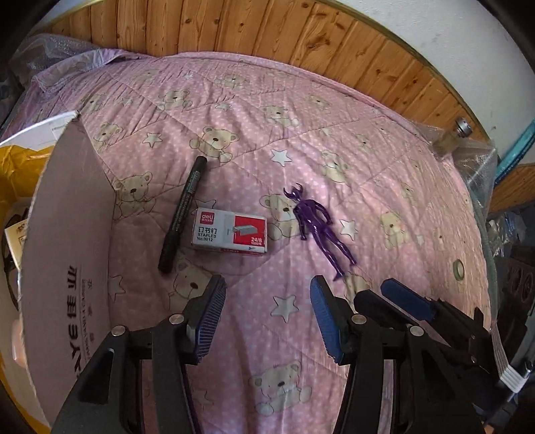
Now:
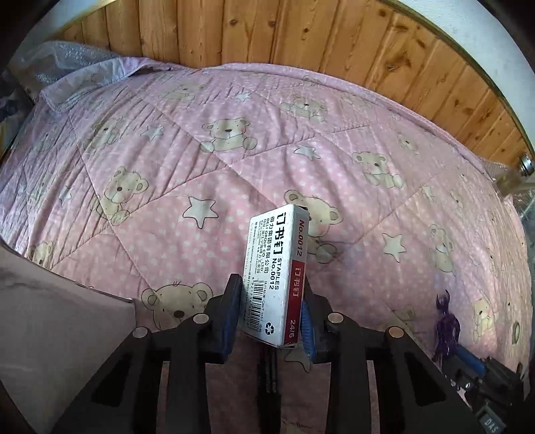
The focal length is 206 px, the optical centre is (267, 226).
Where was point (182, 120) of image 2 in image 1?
[146, 93]
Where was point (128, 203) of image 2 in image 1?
[109, 140]
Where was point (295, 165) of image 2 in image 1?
[214, 114]
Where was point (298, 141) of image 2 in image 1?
[220, 101]
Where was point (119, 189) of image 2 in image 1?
[104, 134]
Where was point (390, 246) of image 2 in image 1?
[277, 157]
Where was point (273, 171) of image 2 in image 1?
[198, 117]
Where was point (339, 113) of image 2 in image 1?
[259, 83]
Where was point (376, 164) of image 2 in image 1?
[278, 112]
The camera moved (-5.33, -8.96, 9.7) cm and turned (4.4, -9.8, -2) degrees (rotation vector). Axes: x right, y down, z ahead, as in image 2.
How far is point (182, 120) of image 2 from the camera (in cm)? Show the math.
Match in image 1: (146, 93)
Lens distortion: too large to triangulate
Depth: about 20.7 cm
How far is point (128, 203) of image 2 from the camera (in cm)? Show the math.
Match in image 1: (109, 140)
Lens distortion: too large to triangulate
Depth: about 15.3 cm
